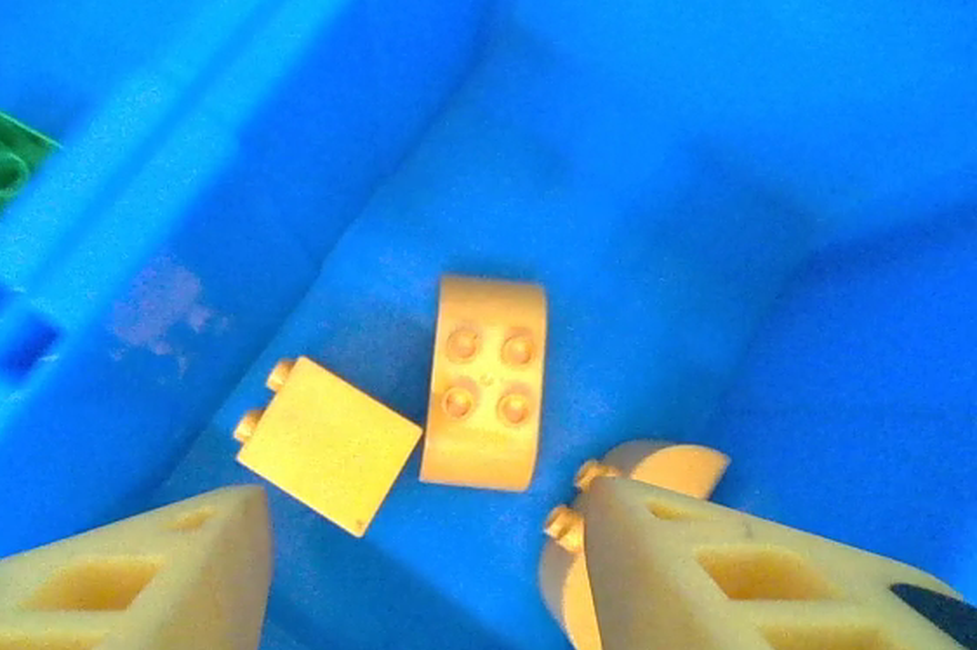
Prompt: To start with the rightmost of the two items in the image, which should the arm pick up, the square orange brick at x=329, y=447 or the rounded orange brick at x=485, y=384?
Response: the rounded orange brick

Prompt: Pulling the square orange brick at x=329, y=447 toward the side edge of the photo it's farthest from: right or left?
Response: right

